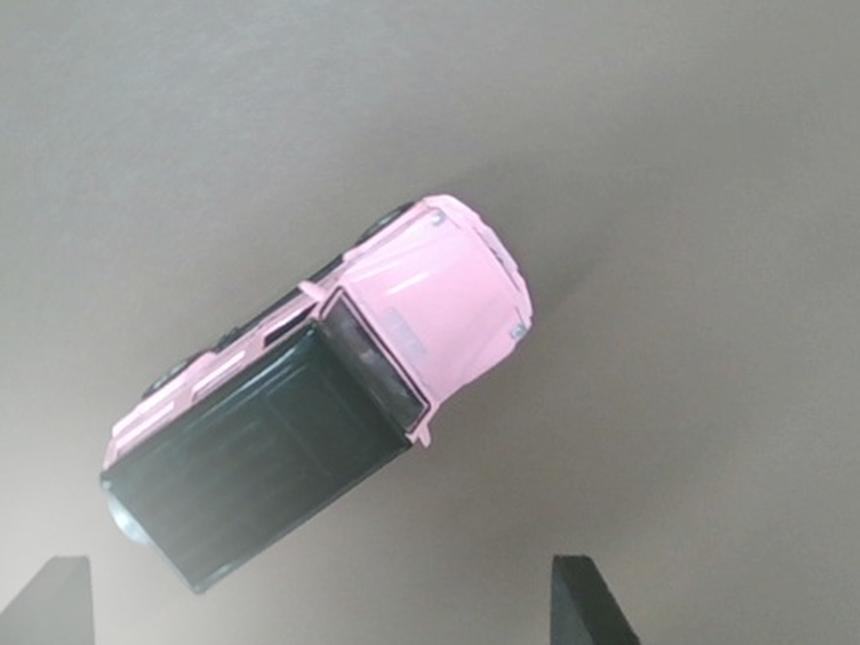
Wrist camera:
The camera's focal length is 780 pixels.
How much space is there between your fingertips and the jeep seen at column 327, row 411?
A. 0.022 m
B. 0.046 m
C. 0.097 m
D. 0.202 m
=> B
